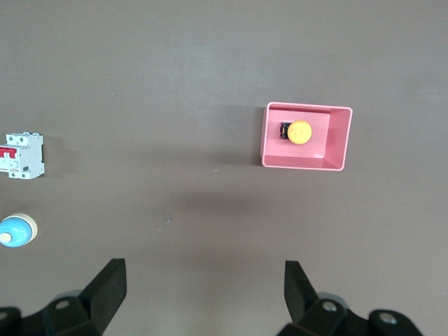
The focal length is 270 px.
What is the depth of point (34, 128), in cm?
50.2
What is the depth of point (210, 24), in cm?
47.7
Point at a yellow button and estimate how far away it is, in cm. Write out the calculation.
Pixel: (299, 129)
Edges: (288, 132), (311, 132)
Size in pixels = 311 - 288 = 23 px
Real size ≈ 3.9 cm
Distance = focal length · real size / size in pixels = 270 · 3.9 / 23 = 45.8 cm
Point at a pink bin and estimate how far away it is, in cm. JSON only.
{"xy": [324, 152], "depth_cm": 53.5}
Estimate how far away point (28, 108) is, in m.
0.494
